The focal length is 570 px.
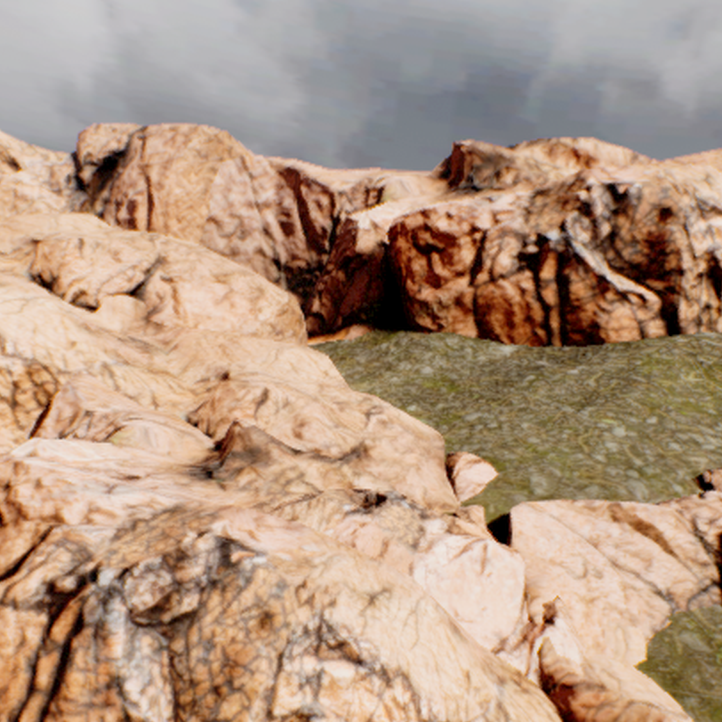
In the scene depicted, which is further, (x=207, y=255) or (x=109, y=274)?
(x=207, y=255)

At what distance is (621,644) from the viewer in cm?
1840

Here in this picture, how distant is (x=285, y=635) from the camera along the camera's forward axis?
40.2ft

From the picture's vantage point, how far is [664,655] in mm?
18258

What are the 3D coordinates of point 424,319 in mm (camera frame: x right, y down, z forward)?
(5787, -3526, 52518)

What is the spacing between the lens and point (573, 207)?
161ft

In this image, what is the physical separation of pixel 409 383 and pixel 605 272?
18.4m

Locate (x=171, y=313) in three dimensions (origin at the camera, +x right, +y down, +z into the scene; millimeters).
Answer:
(-14875, -3434, 46318)

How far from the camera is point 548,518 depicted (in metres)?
23.5

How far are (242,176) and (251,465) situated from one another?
6671cm

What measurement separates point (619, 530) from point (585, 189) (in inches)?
1358

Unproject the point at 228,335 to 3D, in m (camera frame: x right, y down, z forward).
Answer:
(-9.50, -1.63, 42.00)

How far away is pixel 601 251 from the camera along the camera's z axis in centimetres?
4839

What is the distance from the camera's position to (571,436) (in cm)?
3229

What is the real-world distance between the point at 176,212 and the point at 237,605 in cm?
7637

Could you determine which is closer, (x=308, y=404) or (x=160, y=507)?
(x=160, y=507)

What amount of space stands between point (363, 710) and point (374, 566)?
391cm

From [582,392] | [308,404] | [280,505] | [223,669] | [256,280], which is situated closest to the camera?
[223,669]

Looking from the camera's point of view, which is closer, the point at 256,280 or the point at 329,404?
the point at 329,404

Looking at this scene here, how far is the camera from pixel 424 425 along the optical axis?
110 ft

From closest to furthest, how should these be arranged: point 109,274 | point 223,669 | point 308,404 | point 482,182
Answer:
1. point 223,669
2. point 308,404
3. point 109,274
4. point 482,182

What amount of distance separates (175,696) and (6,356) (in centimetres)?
2195

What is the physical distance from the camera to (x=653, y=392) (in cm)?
3675
